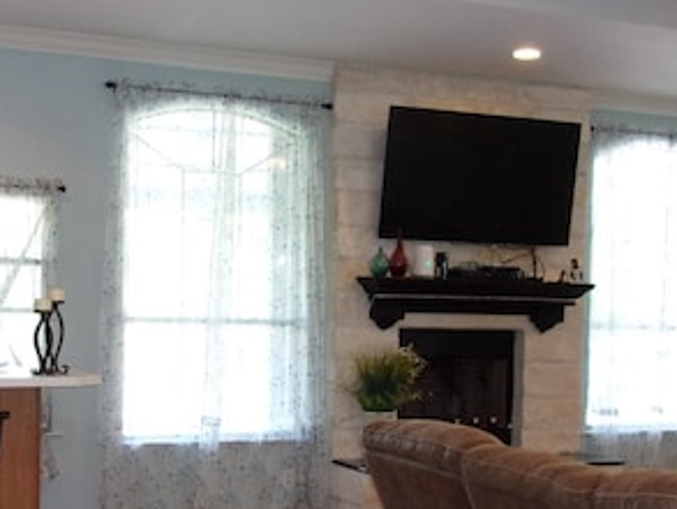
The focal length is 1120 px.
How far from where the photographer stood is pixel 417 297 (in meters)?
7.06

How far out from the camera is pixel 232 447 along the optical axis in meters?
6.84

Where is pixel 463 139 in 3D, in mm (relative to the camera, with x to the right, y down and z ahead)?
(794, -719, 7249)

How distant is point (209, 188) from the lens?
6.82 metres

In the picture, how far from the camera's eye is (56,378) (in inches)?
184

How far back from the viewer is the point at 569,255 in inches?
303

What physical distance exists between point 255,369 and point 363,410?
723 mm

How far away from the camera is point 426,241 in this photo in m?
7.31

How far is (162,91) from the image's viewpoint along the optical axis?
22.2 feet

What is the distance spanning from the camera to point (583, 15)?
238 inches

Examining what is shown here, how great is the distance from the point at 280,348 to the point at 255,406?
394 mm

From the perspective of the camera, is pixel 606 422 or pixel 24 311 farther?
pixel 606 422

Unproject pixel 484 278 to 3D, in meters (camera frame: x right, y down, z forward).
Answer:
(0.94, 0.16, 7.23)

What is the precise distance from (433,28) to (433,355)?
7.33ft

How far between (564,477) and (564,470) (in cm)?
5

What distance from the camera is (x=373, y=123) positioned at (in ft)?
23.6

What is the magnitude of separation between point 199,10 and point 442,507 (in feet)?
10.3

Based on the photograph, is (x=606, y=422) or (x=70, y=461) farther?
(x=606, y=422)

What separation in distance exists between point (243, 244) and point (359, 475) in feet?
5.18

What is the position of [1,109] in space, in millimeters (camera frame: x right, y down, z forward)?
(-1932, -818, 6488)
